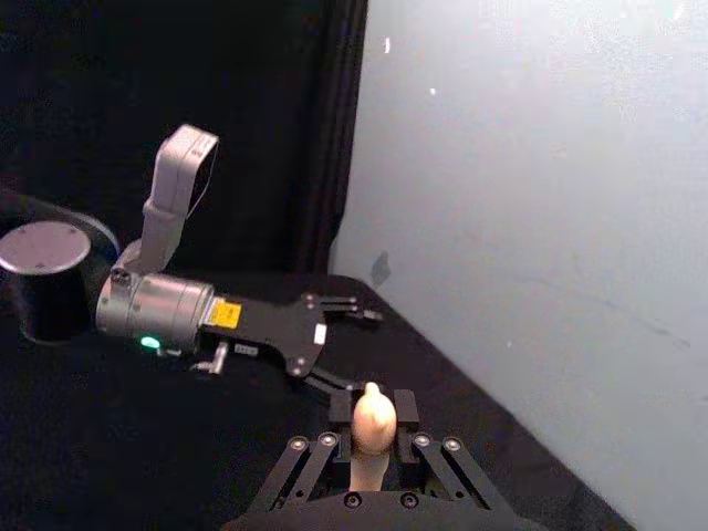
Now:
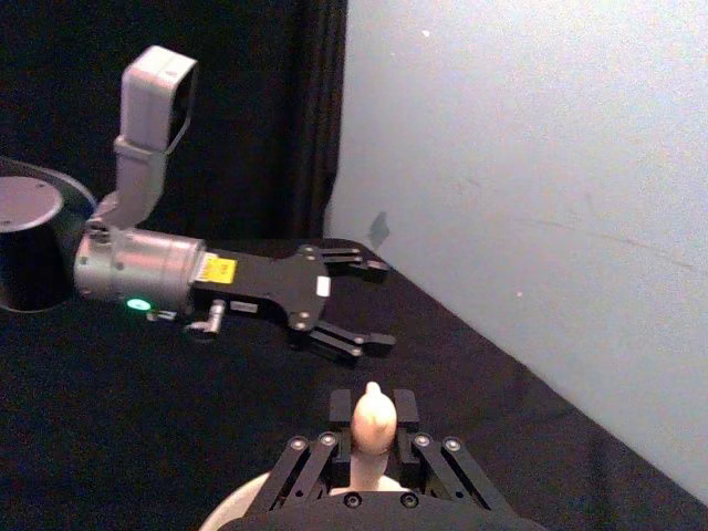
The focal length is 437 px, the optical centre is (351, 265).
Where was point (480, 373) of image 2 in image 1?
[468, 420]
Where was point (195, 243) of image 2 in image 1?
[206, 289]
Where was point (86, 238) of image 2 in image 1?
[109, 281]
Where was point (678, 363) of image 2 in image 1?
[653, 424]
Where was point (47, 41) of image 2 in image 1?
[82, 81]
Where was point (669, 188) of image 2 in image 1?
[647, 258]
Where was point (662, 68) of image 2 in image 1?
[641, 148]
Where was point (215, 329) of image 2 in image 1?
[218, 370]
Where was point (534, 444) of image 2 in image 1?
[514, 494]
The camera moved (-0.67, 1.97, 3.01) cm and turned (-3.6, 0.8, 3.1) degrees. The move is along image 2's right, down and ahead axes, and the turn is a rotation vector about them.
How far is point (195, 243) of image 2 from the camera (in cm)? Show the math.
Match in image 1: (206, 289)
Lens distortion: small
Corrected for the turn = (206, 289) rotated by (3.6, -0.8, -3.1) degrees = (200, 270)
Shift in y = 270 − 243 = 27 px
Pixels from centre = 270 − 265 = 5 px
Depth = (focal length × move down − pixels from centre × move ahead) ÷ shift = (437 × 1.97 − 5 × 3.01) ÷ 27 = (860.89 − 15.05) ÷ 27 = 845.84 ÷ 27 = 31.3 cm
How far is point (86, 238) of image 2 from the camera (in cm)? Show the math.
Match in image 1: (109, 281)
Lens distortion: small
Corrected for the turn = (109, 281) rotated by (3.6, -0.8, -3.1) degrees = (102, 267)
Shift in y = 267 − 238 = 29 px
Pixels from centre = 267 − 265 = 2 px
Depth = (focal length × move down − pixels from centre × move ahead) ÷ shift = (437 × 1.97 − 2 × 3.01) ÷ 29 = (860.89 − 6.02) ÷ 29 = 854.87 ÷ 29 = 29.5 cm
